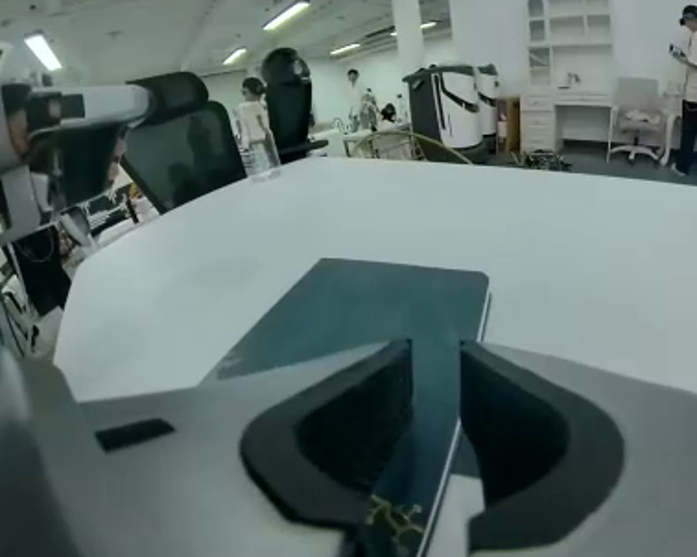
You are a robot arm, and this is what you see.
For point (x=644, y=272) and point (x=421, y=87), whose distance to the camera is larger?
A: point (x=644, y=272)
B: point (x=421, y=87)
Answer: B: point (x=421, y=87)
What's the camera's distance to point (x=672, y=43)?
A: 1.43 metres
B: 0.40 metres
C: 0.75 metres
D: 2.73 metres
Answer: C: 0.75 metres
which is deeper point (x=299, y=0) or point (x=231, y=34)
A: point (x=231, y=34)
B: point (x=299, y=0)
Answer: A: point (x=231, y=34)
